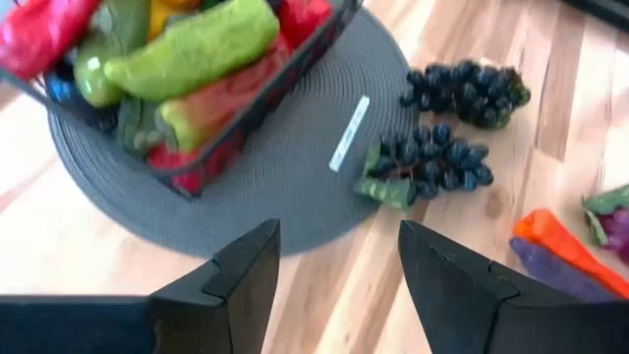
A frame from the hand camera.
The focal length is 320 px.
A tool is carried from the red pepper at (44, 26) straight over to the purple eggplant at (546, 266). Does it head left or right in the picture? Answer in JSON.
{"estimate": "right"}
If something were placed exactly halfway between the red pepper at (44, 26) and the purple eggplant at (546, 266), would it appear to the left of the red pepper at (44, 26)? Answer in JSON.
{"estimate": "no"}
